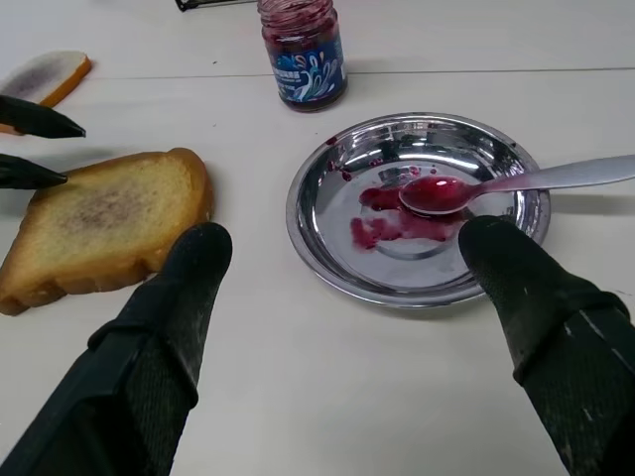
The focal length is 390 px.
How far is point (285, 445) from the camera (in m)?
0.18
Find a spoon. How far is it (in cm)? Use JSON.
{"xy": [429, 195], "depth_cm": 24.1}
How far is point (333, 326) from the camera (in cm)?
21.1
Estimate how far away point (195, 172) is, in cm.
27.6
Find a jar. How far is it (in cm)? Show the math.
Position in the image: (301, 29)
Endpoints: (270, 57), (341, 47)
Apparent size = sqrt((341 - 270)^2 + (57 - 47)^2) = 72 px
Actual size: about 5.4 cm
Distance from the camera = focal length * actual size / apparent size = 390 * 5.4 / 72 = 29.2 cm
